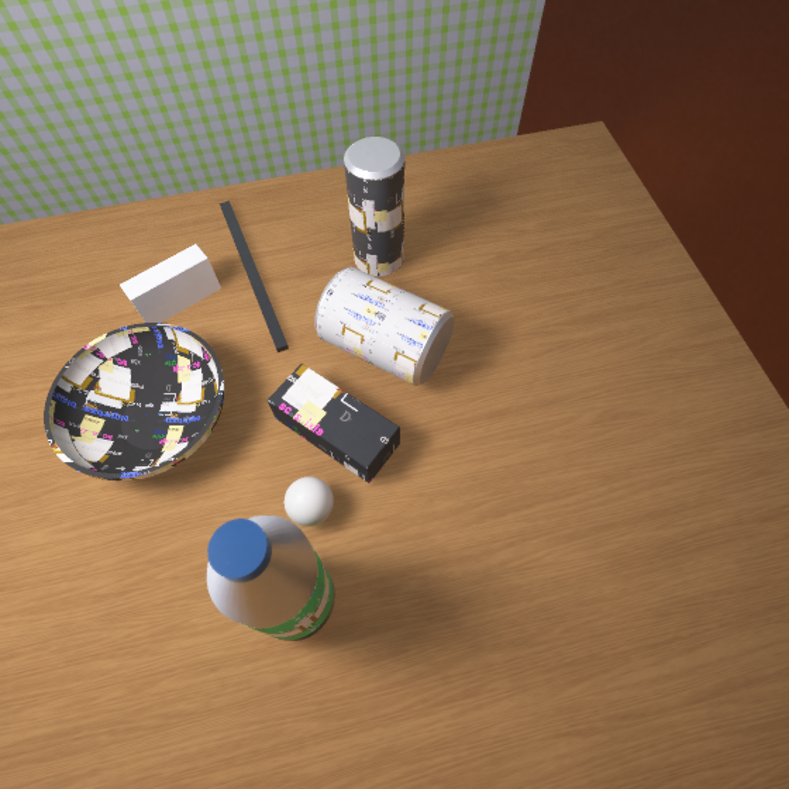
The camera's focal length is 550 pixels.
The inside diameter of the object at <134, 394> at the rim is 0.140 metres.
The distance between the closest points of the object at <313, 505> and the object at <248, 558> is 0.020 metres.
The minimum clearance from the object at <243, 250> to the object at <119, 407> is 0.061 metres.
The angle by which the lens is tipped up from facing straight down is 28°.
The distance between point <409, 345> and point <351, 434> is 0.089 metres.
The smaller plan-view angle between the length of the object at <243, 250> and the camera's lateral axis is 67°.
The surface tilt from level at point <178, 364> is 40°.
